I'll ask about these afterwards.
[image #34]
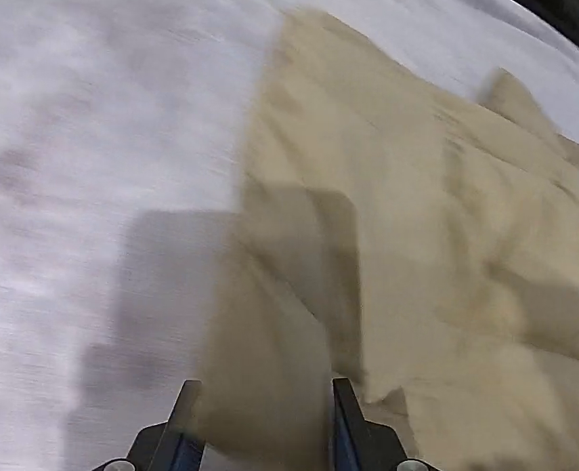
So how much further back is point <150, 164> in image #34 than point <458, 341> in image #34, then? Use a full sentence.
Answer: Along the optical axis, point <150, 164> in image #34 is offset behind point <458, 341> in image #34 by 2.9 centimetres.
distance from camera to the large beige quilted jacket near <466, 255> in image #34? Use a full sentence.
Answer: Seen from the camera, the large beige quilted jacket near <466, 255> in image #34 lies at a depth of 20.1 centimetres.
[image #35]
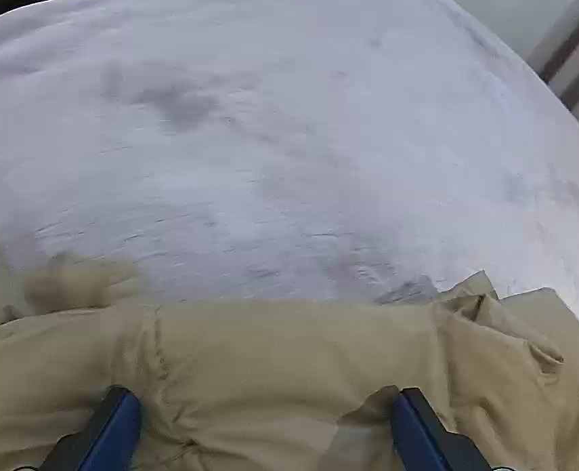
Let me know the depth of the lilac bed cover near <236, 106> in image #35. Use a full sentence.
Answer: The distance from the camera to the lilac bed cover near <236, 106> in image #35 comes out to 33.7 centimetres.
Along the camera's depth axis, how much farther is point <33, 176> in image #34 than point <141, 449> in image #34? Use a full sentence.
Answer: Relative to the camera, point <33, 176> in image #34 is deeper than point <141, 449> in image #34 by 11.2 centimetres.
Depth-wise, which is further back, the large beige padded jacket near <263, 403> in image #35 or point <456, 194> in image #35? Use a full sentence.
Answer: In terms of distance to the camera, between the large beige padded jacket near <263, 403> in image #35 and point <456, 194> in image #35 the larger belongs to point <456, 194> in image #35.
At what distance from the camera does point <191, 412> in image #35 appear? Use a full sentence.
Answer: The distance from the camera to point <191, 412> in image #35 comes out to 12.5 centimetres.
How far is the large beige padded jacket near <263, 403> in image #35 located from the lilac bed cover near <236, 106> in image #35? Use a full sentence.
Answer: The direct distance between the large beige padded jacket near <263, 403> in image #35 and the lilac bed cover near <236, 106> in image #35 works out to 26.7 centimetres.
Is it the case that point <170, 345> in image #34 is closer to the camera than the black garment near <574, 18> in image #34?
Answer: Yes.
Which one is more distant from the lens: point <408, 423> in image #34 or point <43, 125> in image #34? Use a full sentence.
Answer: Between point <43, 125> in image #34 and point <408, 423> in image #34, the one that lies farther from the camera is point <43, 125> in image #34.
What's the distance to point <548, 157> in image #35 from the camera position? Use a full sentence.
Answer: In camera coordinates, point <548, 157> in image #35 has a depth of 45.9 centimetres.
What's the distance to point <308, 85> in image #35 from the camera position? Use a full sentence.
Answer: The estimated depth of point <308, 85> in image #35 from the camera is 37.9 centimetres.
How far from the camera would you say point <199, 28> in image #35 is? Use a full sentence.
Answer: From the lens, point <199, 28> in image #35 is about 39.6 centimetres away.
